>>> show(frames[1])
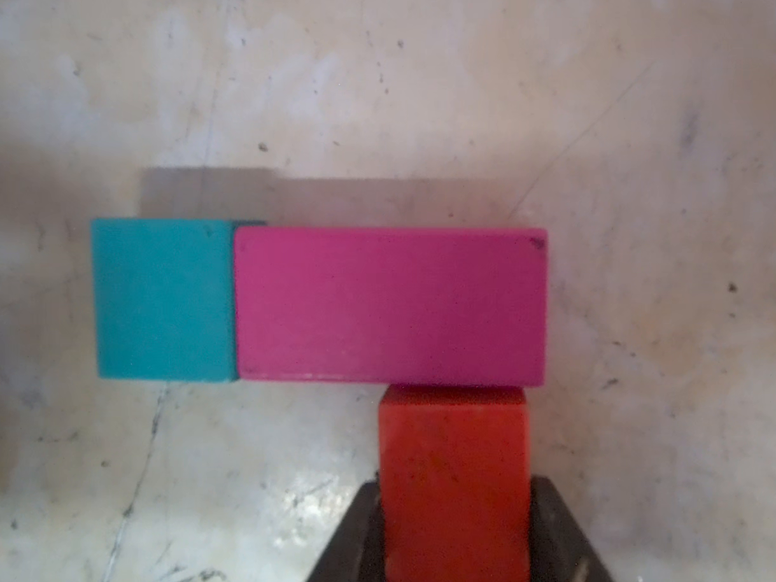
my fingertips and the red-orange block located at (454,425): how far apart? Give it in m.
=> About 0.027 m.
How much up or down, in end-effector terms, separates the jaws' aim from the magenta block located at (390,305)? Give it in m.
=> Up by 0.046 m.
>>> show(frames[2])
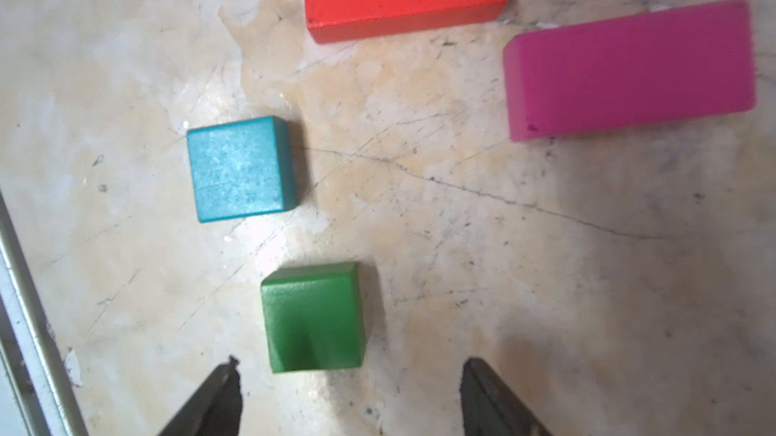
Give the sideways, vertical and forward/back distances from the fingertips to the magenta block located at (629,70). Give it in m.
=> Right by 0.080 m; up by 0.070 m; forward by 0.043 m.
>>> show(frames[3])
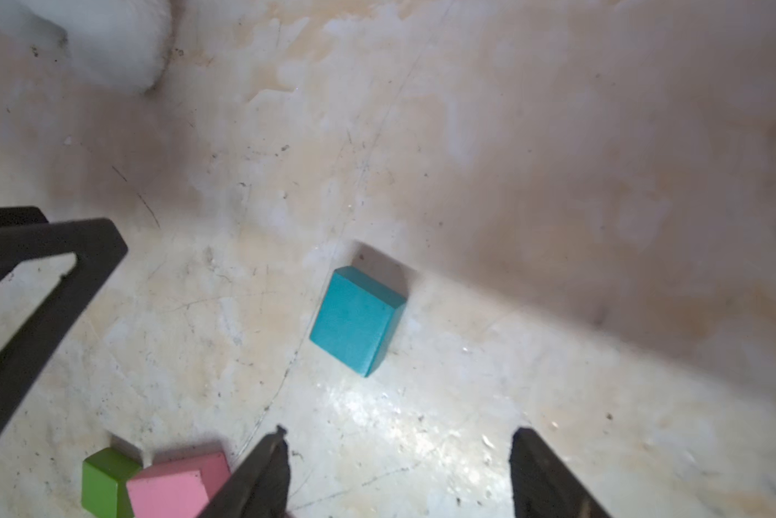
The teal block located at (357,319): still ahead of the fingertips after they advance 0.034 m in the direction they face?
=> Yes.
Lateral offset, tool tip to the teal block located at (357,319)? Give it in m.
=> Left by 0.015 m.
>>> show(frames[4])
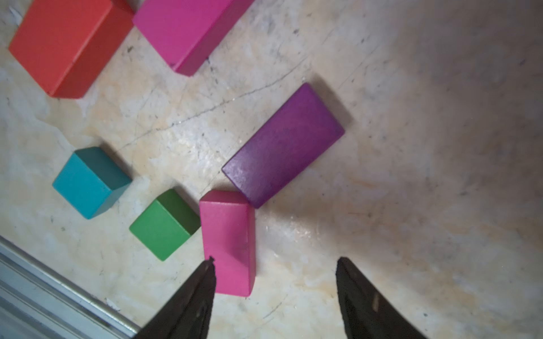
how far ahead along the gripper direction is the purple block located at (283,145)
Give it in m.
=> About 0.026 m.
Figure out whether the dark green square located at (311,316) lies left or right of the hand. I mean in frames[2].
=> Left.
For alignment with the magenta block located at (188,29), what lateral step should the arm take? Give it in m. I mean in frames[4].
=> Left by 0.039 m.
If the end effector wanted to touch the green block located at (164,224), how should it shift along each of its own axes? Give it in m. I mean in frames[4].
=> Left by 0.065 m; up by 0.009 m; forward by 0.024 m.
